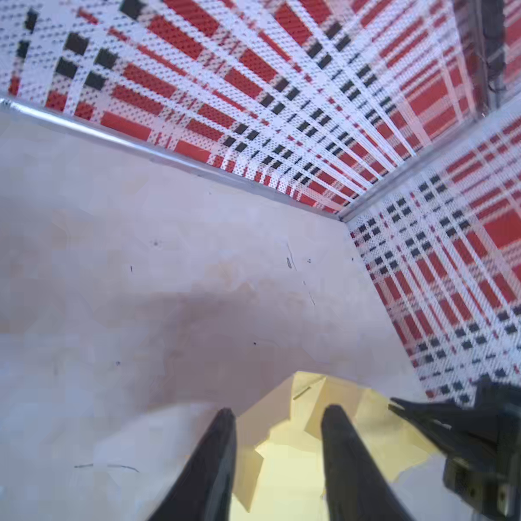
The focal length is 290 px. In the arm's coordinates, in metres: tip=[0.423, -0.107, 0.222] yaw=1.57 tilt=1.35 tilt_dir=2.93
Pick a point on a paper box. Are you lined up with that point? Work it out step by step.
Paper box: pixel (377, 433)
Spot straight below the gripper: (75, 515)
Gap right in the image: about 0.176 m
Gap up in the image: about 0.049 m
Image right, in the arm's axes = (cos(yaw), sin(yaw)) = (cos(1.57), sin(1.57)) = (0.001, 1.000)
Image up, in the arm's axes = (-sin(yaw), cos(yaw)) = (-1.000, 0.001)
Move = gap right * image right + gap up * image up = 0.176 * (0.001, 1.000) + 0.049 * (-1.000, 0.001) = (-0.049, 0.176) m
New position = tip + move = (0.423, -0.107) + (-0.049, 0.176) = (0.374, 0.069) m
Distance to move = sqrt((-0.049)^2 + 0.176^2) = 0.183 m
Lined up (within 0.02 m)? 0.183 >= 0.02, so no
